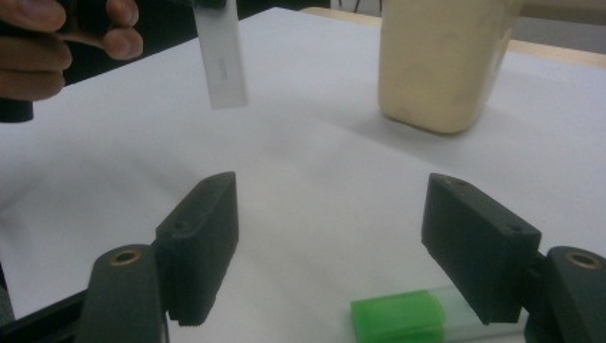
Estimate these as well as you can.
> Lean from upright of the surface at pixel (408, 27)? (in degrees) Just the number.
1
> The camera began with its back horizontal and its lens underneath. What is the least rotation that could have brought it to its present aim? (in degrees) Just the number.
48
